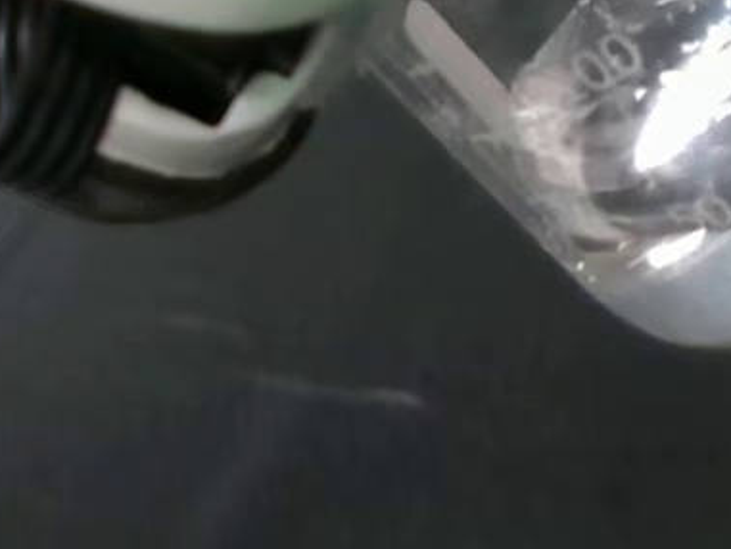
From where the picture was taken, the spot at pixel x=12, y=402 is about 35.8 cm away.
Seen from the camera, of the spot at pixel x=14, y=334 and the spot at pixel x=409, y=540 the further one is the spot at pixel x=14, y=334.
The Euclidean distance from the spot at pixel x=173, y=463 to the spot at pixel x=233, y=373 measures 2.9 cm.
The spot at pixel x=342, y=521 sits 23.9 cm from the camera.
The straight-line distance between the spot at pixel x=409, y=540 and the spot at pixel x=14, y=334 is 21.2 cm.
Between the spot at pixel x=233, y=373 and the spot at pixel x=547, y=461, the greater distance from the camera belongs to the spot at pixel x=233, y=373.
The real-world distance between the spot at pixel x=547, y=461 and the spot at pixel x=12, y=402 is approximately 19.7 cm.
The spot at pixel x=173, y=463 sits 28.7 cm from the camera.
